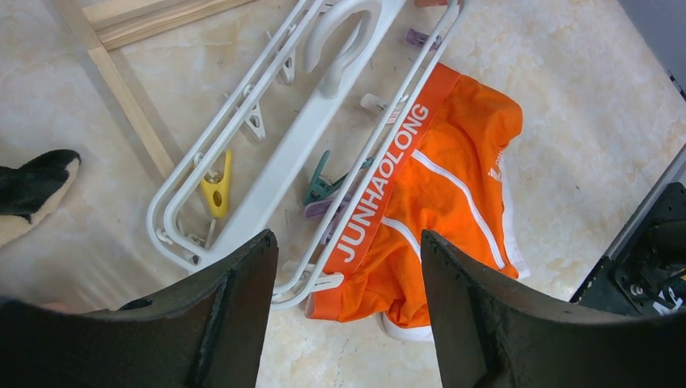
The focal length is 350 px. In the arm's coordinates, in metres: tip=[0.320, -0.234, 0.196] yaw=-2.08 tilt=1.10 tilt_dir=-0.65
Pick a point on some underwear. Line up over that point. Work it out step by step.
Underwear: at (437, 190)
Where the gripper would land: (297, 254)
Error right in the image: about 0.138 m
Error up in the image: about 0.066 m
Image right, in the arm's axes = (cos(yaw), sin(yaw)) = (cos(-2.08), sin(-2.08)) = (-0.487, -0.873)
Image up, in the arm's axes = (-sin(yaw), cos(yaw)) = (0.873, -0.487)
Move = error right * image right + error up * image up = 0.138 * (-0.487, -0.873) + 0.066 * (0.873, -0.487) = (-0.010, -0.153) m
Goal = tip + move = (0.320, -0.234) + (-0.010, -0.153) = (0.310, -0.387) m
Length of the move = sqrt((-0.010)^2 + (-0.153)^2) = 0.153 m
Lined up before the move (within 0.02 m)? 0.153 >= 0.02, so no
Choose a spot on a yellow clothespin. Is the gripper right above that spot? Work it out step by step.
Yellow clothespin: at (215, 181)
Where the gripper would land: (297, 254)
Error right in the image: about -0.074 m
Error up in the image: about 0.062 m
Image right, in the arm's axes = (cos(yaw), sin(yaw)) = (cos(-2.08), sin(-2.08)) = (-0.487, -0.873)
Image up, in the arm's axes = (-sin(yaw), cos(yaw)) = (0.873, -0.487)
Move = error right * image right + error up * image up = -0.074 * (-0.487, -0.873) + 0.062 * (0.873, -0.487) = (0.090, 0.034) m
Goal = tip + move = (0.320, -0.234) + (0.090, 0.034) = (0.410, -0.200) m
Length of the move = sqrt(0.090^2 + 0.034^2) = 0.096 m
Lined up (within 0.02 m)? 0.096 >= 0.02, so no
